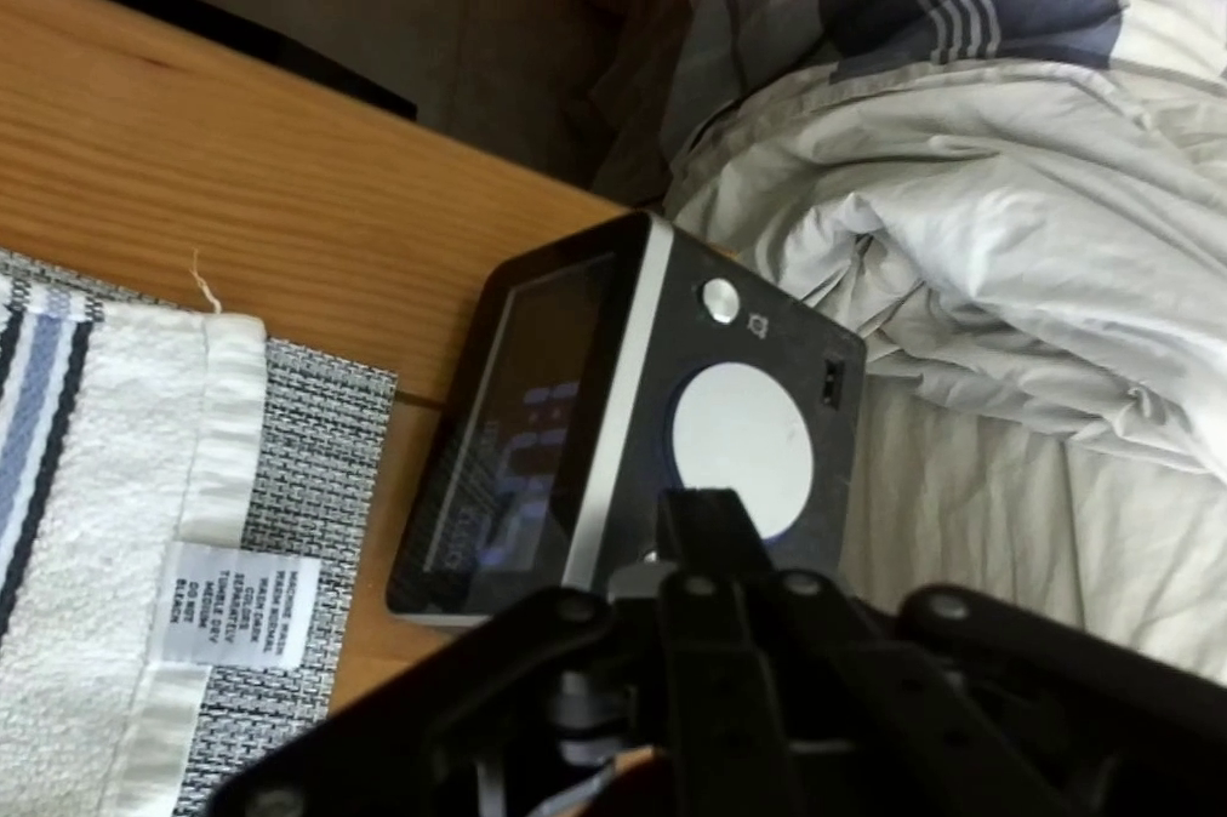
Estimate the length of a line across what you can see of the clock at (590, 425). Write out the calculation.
Real span ≈ 10.1 cm
Edges: (446, 406), (853, 462)
Apparent span = √((853 − 446)² + (462 − 406)²) = 411 px
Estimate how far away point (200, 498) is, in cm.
19.9
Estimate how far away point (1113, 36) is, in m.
0.482
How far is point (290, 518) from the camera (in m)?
0.211
